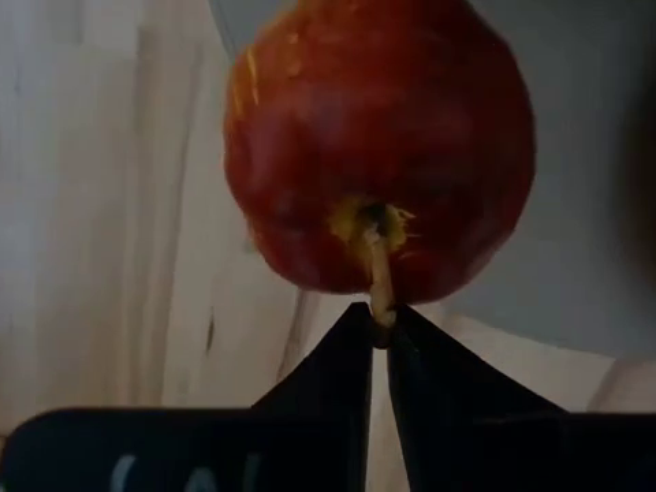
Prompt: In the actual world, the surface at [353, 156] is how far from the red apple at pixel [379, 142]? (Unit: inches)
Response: approximately 0.2 in

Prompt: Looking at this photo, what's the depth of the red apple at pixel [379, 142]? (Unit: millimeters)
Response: approximately 81 mm

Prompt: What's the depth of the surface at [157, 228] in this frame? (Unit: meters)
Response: approximately 0.208 m

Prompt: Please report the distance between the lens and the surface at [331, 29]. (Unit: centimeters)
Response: approximately 8.2 cm

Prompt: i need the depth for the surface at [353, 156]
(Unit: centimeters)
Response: approximately 8.3 cm

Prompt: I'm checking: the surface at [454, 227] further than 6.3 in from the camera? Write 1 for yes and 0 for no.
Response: 0

